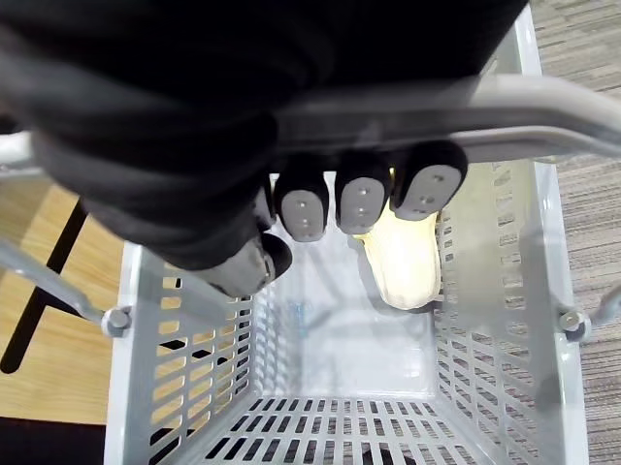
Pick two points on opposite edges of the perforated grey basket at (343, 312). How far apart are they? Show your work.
Real size ≈ 22.1 cm
Endpoints: (131, 312), (557, 312)
Size in the image = 557 − 131 = 426 px
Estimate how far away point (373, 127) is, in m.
0.066
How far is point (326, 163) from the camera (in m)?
0.080
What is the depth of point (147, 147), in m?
0.047
